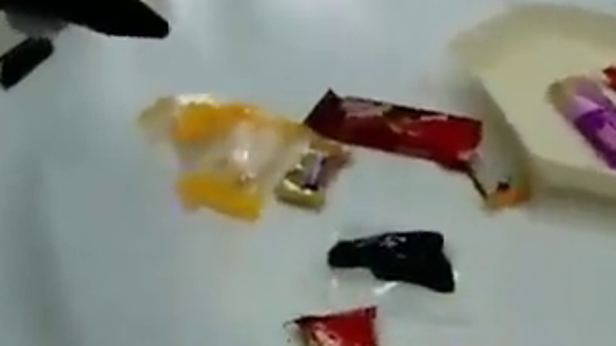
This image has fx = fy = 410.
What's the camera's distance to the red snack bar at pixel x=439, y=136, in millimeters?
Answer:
around 212 millimeters
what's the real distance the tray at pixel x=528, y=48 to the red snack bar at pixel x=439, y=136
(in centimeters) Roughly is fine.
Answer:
around 13 centimeters
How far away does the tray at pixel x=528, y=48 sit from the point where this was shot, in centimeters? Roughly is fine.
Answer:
around 28 centimeters
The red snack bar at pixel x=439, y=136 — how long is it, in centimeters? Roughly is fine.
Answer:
around 10 centimeters
